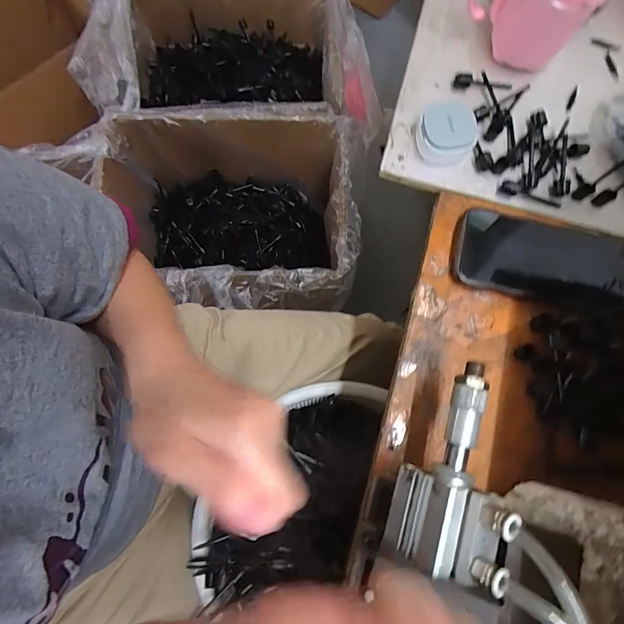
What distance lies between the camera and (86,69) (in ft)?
2.270

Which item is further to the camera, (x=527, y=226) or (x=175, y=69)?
(x=175, y=69)

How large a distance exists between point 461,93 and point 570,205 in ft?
0.528

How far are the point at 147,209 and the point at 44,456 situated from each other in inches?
29.17

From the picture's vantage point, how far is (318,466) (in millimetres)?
485

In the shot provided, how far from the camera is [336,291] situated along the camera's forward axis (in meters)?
0.670

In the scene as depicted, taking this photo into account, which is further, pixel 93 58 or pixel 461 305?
pixel 93 58

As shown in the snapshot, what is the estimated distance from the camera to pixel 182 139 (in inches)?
29.57

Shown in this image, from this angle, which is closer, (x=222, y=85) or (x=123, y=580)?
(x=123, y=580)

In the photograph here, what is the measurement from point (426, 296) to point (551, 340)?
0.115m

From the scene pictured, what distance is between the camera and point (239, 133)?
0.729 m

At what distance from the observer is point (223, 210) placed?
856mm

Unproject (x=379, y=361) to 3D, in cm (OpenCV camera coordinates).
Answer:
(9.3, 6.9, 53.3)

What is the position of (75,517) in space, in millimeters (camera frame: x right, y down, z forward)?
(-157, 136, 256)

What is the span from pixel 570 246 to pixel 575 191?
104 mm

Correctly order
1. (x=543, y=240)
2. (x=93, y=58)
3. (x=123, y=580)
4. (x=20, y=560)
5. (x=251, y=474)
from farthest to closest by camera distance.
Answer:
1. (x=93, y=58)
2. (x=543, y=240)
3. (x=123, y=580)
4. (x=20, y=560)
5. (x=251, y=474)

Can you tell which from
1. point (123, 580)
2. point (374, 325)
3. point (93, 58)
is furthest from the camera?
point (93, 58)

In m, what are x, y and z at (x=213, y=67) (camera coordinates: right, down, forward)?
(-0.231, -0.571, 0.901)

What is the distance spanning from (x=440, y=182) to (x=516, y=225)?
14.3cm

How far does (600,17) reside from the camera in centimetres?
43.3

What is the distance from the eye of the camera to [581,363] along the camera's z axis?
34.0 cm

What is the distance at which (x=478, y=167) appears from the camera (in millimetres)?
391

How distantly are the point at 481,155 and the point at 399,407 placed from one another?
264 millimetres
